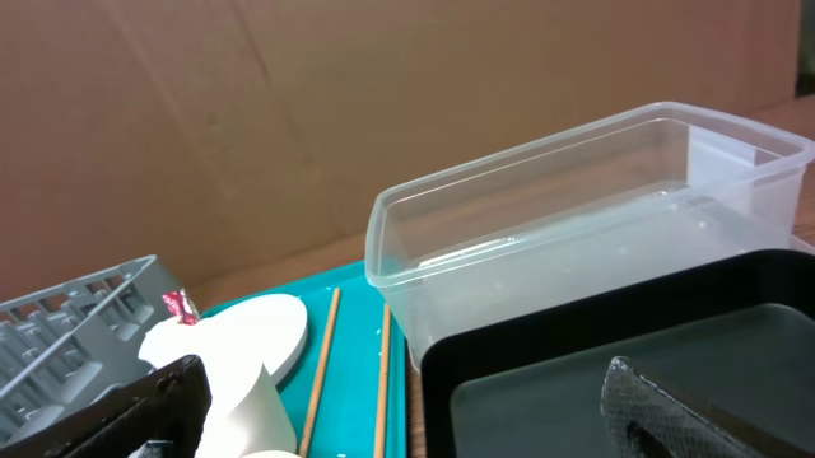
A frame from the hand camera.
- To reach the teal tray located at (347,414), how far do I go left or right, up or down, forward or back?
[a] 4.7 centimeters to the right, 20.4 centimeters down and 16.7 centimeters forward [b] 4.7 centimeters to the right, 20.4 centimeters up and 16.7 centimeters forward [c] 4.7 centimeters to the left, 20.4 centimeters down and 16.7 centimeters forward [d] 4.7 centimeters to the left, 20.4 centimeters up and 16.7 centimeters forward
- c
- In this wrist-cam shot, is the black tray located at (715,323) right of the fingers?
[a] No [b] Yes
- b
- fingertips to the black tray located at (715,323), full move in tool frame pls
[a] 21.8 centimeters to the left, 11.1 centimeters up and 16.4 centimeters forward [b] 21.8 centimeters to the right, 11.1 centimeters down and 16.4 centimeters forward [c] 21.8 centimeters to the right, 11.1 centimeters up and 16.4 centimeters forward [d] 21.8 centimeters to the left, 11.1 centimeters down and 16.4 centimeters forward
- b
